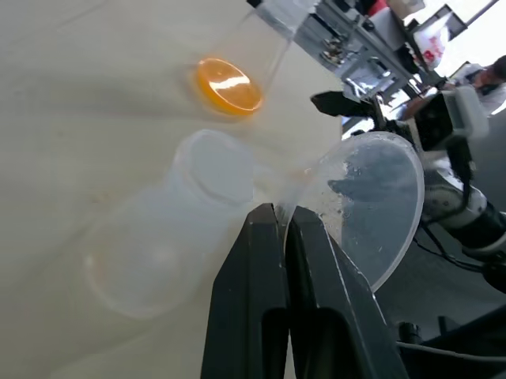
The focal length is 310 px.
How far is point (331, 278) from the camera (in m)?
0.063
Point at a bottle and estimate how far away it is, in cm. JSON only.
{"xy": [236, 73], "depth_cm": 41.0}
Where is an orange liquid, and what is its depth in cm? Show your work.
Location: (232, 92)
Opposite edges: (199, 62), (253, 111)
Span in pixels = √((253 - 199)² + (111 - 62)²) = 73 px
Real span ≈ 9.0 cm
Distance = focal length × real span / span in pixels = 310 × 9.0 / 73 = 38.2 cm
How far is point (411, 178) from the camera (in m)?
0.129
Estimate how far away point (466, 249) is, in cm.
37.8
